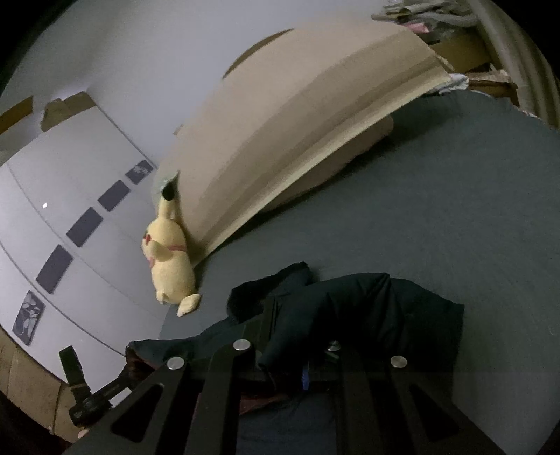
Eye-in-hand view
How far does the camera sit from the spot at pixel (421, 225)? 27.7 cm
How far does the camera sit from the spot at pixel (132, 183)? 145.5 cm
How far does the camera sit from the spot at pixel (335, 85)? 34.4 cm
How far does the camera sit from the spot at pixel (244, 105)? 45.9 cm
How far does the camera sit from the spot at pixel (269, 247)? 51.9 cm
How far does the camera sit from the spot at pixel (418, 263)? 24.5 cm
